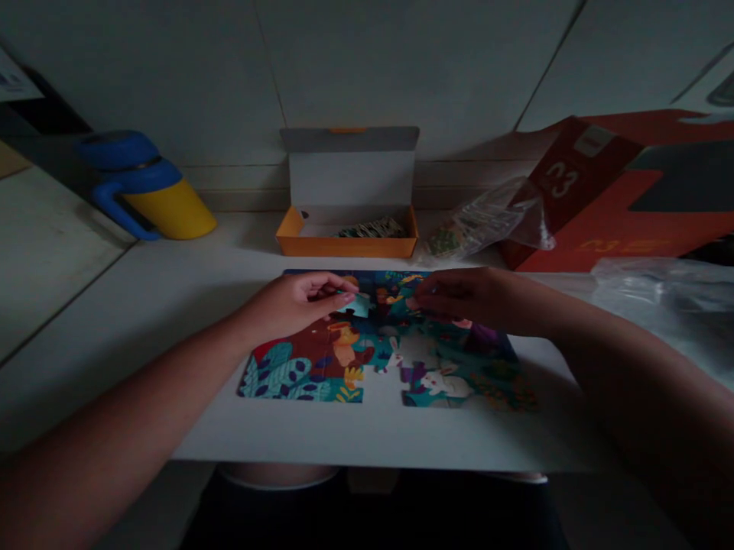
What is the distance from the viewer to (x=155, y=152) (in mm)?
324

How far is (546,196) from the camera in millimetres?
312

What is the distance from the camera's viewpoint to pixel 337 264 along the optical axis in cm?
38.7

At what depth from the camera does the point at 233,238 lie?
443 millimetres

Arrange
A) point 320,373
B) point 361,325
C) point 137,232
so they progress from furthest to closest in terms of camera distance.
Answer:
point 137,232 → point 361,325 → point 320,373

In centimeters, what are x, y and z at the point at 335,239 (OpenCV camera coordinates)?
(-5.3, -7.8, 38.5)

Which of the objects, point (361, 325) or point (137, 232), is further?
point (137, 232)

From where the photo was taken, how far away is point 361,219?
1.493 feet

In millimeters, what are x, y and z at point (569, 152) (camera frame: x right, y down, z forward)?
(226, -182, 278)

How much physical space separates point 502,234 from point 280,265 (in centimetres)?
33.0

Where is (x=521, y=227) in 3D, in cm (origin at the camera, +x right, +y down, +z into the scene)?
(19.6, -8.0, 31.5)

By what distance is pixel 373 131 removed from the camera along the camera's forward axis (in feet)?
1.175

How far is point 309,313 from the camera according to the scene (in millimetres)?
252

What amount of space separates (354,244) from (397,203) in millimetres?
140

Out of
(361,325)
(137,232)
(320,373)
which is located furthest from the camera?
(137,232)

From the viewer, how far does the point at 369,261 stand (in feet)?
1.298

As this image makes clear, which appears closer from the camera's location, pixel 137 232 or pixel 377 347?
pixel 377 347

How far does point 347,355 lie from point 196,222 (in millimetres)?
417

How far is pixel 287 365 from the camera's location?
0.896 feet

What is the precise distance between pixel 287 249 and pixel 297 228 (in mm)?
83

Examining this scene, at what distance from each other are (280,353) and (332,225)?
311mm

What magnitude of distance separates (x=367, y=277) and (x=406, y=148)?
0.943 ft
